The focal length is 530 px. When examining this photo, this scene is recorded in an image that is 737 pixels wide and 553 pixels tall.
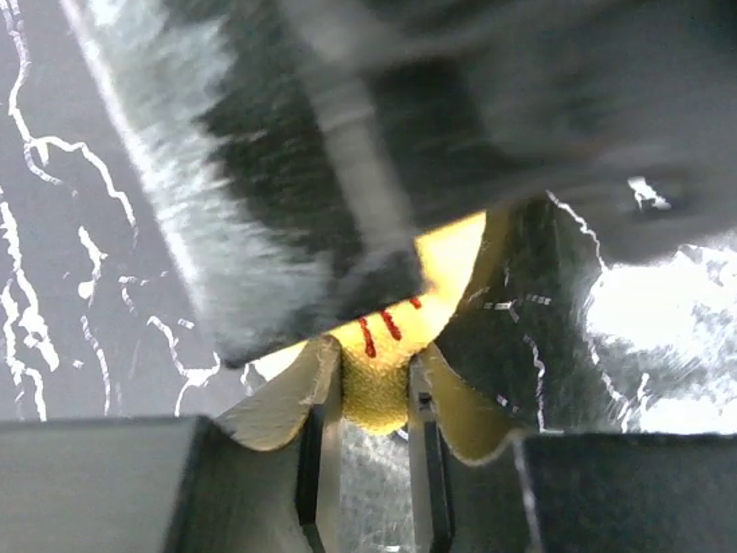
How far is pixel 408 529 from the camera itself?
0.548 ft

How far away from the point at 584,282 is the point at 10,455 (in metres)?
0.140

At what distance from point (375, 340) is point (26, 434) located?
0.088 meters

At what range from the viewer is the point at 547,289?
149 millimetres

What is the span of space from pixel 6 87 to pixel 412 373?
0.673 feet

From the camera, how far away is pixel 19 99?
0.208 metres

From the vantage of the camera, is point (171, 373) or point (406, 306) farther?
point (171, 373)

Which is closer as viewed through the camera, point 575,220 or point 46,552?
point 46,552

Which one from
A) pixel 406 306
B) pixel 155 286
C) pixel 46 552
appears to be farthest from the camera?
pixel 155 286

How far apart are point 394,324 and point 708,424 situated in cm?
9.4

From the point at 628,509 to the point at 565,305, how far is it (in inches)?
4.90

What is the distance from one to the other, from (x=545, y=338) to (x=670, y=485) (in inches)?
4.86

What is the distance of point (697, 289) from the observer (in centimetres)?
13.6

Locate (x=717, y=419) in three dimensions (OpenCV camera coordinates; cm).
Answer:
(9.4, 3.8, 13.7)

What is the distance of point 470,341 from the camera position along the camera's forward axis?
0.157m

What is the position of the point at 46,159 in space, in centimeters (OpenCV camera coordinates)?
(-12.5, -4.6, 20.5)

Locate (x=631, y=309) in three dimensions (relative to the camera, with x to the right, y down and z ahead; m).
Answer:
(0.073, 0.009, 0.142)

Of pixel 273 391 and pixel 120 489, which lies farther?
pixel 273 391

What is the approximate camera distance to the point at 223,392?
18.6cm

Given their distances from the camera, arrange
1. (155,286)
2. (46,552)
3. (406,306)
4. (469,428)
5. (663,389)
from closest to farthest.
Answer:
(46,552)
(469,428)
(406,306)
(663,389)
(155,286)

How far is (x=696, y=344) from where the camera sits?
13.7 cm

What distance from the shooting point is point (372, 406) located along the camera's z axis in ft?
0.428

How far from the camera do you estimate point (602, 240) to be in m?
0.143
